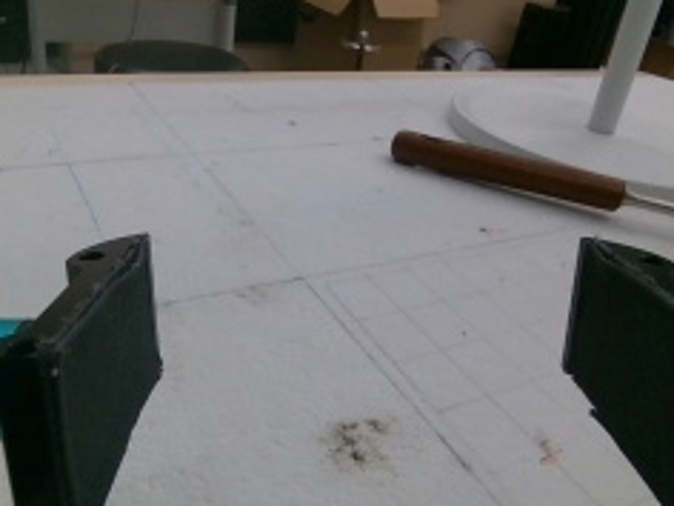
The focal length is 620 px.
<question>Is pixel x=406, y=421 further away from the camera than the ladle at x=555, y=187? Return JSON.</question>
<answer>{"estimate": false}</answer>
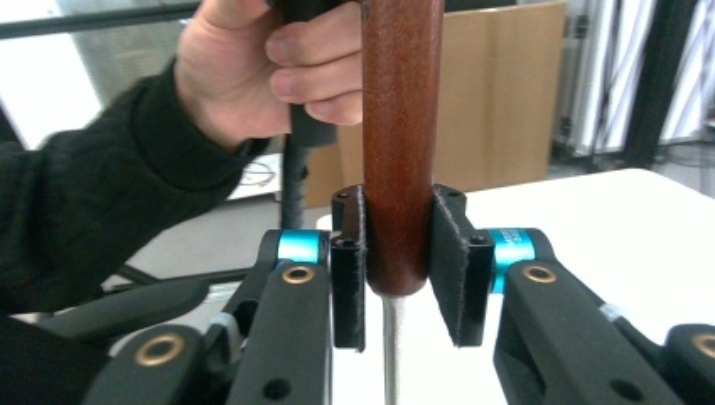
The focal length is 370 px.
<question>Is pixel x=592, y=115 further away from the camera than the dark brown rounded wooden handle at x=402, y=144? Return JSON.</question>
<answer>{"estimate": true}</answer>
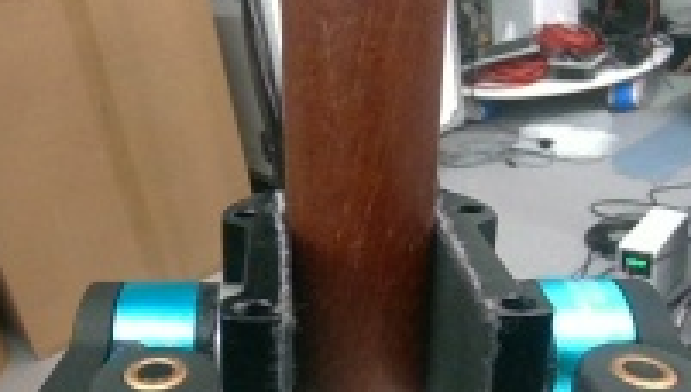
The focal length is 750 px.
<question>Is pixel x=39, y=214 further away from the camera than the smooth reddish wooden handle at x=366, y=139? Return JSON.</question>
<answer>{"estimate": true}</answer>
